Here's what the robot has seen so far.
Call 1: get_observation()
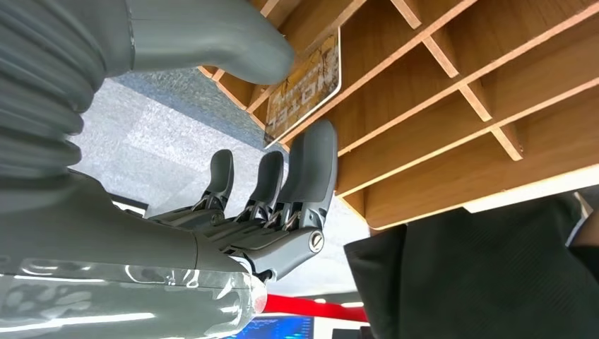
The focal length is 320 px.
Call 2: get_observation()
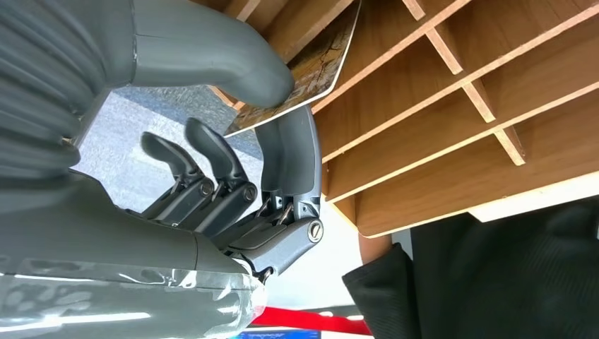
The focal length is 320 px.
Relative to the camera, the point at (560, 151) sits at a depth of 12.5cm.
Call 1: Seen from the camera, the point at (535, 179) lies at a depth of 12.7cm.
